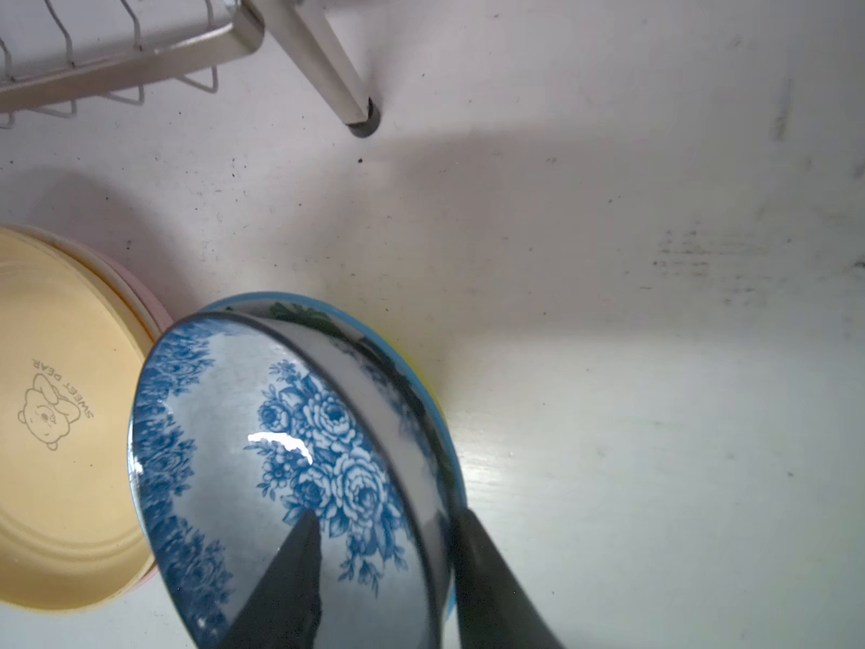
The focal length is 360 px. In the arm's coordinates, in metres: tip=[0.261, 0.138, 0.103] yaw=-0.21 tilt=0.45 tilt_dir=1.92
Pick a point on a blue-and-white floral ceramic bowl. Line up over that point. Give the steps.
Blue-and-white floral ceramic bowl: at (257, 442)
Where the gripper would land: (429, 409)
Error right in the picture ≈ -0.062 m
Error up in the picture ≈ -0.001 m
Picture right, in the arm's axes = (cos(yaw), sin(yaw)) = (cos(-0.21), sin(-0.21)) = (0.978, -0.208)
Picture up, in the arm's axes = (-sin(yaw), cos(yaw)) = (0.208, 0.978)
Move = error right · picture right + error up · picture up = -0.062 · (0.978, -0.208) + (-0.001) · (0.208, 0.978) = (-0.061, 0.012) m
Goal = tip + move = (0.261, 0.138) + (-0.061, 0.012) = (0.200, 0.150) m
Distance to move = √((-0.061)² + 0.012²) = 0.062 m
Already lined up (within 0.02 m)? 0.062 ≥ 0.02, so no
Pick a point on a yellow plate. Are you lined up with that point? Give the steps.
Yellow plate: at (8, 348)
Where the gripper would land: (429, 409)
Error right in the picture ≈ -0.235 m
Error up in the picture ≈ 0.026 m
Picture right, in the arm's axes = (cos(yaw), sin(yaw)) = (cos(-0.21), sin(-0.21)) = (0.978, -0.208)
Picture up, in the arm's axes = (-sin(yaw), cos(yaw)) = (0.208, 0.978)
Move = error right · picture right + error up · picture up = -0.235 · (0.978, -0.208) + 0.026 · (0.208, 0.978) = (-0.224, 0.074) m
Goal = tip + move = (0.261, 0.138) + (-0.224, 0.074) = (0.037, 0.212) m
Distance to move = √((-0.224)² + 0.074²) = 0.236 m
Lined up (within 0.02 m)? 0.236 ≥ 0.02, so no
